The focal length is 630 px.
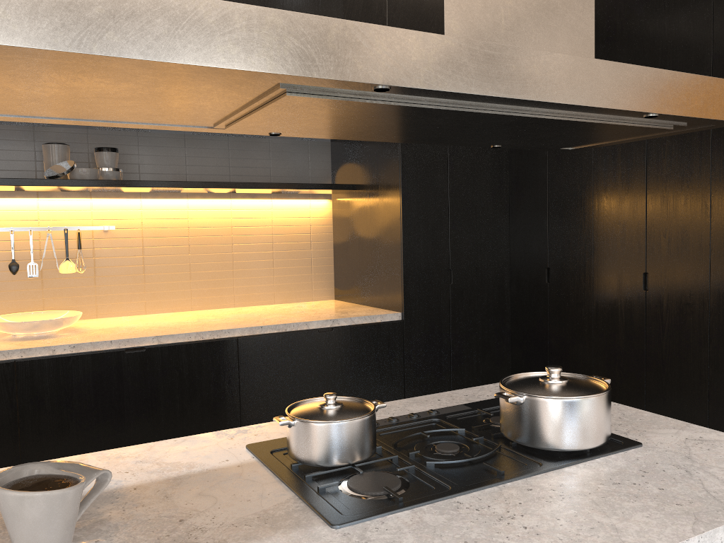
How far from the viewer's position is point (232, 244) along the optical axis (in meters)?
4.49

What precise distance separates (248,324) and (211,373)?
1.25 feet

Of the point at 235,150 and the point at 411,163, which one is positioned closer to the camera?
the point at 411,163

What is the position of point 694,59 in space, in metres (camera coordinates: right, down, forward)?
(1.67, -1.06, 3.14)

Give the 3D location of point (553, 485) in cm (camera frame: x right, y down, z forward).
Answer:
(39, 43, 127)

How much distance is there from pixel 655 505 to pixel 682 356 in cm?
239

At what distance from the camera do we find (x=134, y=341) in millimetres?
3267

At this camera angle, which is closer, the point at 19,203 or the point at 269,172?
the point at 19,203

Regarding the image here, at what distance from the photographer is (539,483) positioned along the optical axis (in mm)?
1284

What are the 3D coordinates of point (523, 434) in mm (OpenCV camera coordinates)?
(373, 376, 1448)

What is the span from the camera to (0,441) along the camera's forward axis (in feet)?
9.75

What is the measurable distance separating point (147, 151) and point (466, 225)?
2192 millimetres

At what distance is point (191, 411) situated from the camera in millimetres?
3395

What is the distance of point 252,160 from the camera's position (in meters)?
4.54

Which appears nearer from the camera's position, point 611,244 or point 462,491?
point 462,491

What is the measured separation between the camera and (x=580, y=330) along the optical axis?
12.7ft

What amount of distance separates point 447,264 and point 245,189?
1.44 meters

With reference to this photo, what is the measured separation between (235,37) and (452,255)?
11.2 ft

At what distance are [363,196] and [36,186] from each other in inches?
80.4

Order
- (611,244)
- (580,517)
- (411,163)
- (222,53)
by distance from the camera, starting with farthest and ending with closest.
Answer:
(411,163) → (611,244) → (580,517) → (222,53)

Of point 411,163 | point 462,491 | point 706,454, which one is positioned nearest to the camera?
point 462,491

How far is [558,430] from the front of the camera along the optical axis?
1.40 meters

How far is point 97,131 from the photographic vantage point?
4.04 meters
